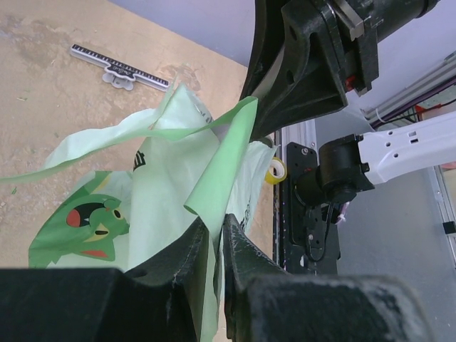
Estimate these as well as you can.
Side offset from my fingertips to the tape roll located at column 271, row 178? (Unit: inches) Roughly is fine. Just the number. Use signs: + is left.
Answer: -3
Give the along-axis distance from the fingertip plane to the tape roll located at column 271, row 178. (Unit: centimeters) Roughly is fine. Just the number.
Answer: 24
